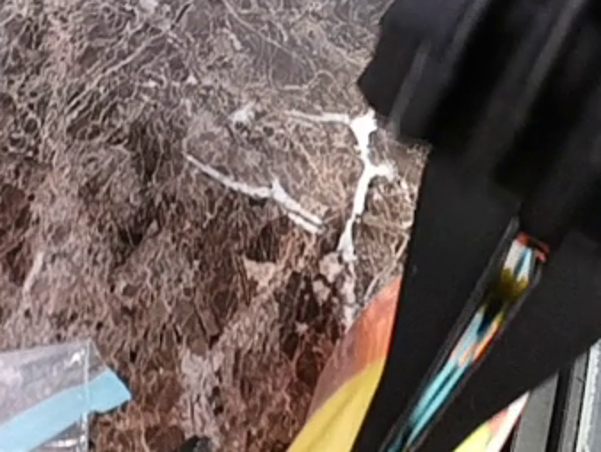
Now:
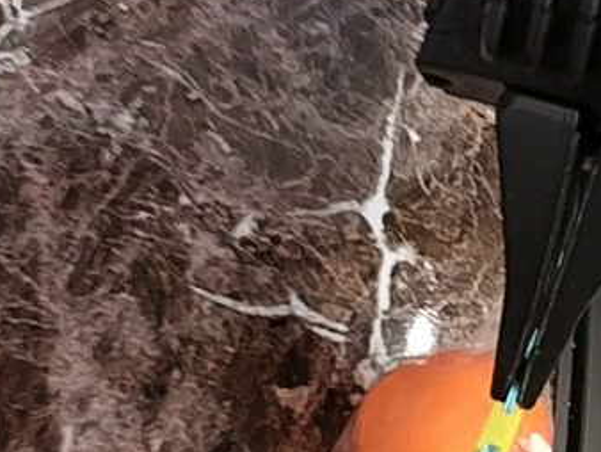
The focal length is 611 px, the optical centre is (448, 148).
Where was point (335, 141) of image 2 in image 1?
[336, 62]
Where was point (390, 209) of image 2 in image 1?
[377, 128]
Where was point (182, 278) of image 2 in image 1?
[176, 144]
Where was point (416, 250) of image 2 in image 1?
[396, 169]
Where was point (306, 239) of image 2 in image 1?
[296, 136]
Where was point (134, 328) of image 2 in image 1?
[122, 177]
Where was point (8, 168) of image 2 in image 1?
[34, 20]
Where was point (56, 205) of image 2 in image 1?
[72, 59]
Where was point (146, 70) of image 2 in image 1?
out of view
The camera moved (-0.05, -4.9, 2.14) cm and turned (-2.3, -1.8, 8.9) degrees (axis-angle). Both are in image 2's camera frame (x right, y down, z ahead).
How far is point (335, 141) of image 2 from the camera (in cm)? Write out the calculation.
Same point in image 1: (336, 62)
Lens distortion: small
With the camera's turn undone = (336, 62) rotated by (2.3, 1.8, -8.9) degrees = (341, 54)
Shift in y = 54 - 141 = -87 px
Pixels from centre = 54 - 148 = -94 px
Depth = (focal length * move down - pixels from centre * move ahead) / shift = (611 * (-4.9) - (-94) * 2.14) / (-87) = (-2993.9 - (-201.16)) / (-87) = -2792.74 / (-87) = 32.1 cm
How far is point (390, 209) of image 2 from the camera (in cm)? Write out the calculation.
Same point in image 1: (377, 128)
Lens distortion: small
With the camera's turn undone = (377, 128) rotated by (2.3, 1.8, -8.9) degrees = (392, 113)
Shift in y = 113 - 209 = -96 px
Pixels from centre = 113 - 148 = -35 px
Depth = (focal length * move down - pixels from centre * move ahead) / shift = (611 * (-4.9) - (-35) * 2.14) / (-96) = (-2993.9 - (-74.9)) / (-96) = -2919 / (-96) = 30.4 cm
